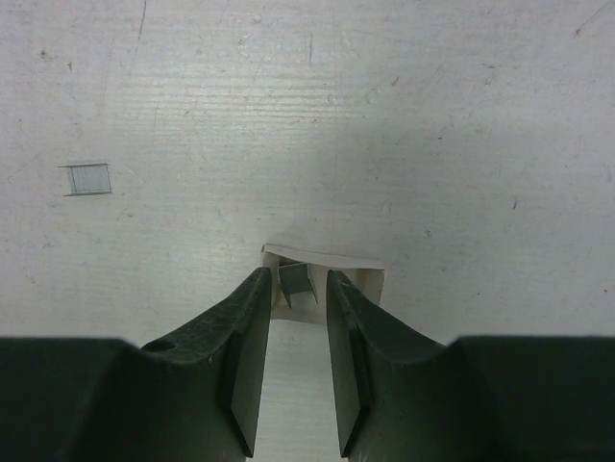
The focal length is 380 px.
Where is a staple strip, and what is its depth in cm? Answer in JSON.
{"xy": [299, 290], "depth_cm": 16.7}
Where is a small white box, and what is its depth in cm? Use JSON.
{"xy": [365, 279], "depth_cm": 16.8}
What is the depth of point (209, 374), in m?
0.054
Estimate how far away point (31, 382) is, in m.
0.031
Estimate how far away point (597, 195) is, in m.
0.156
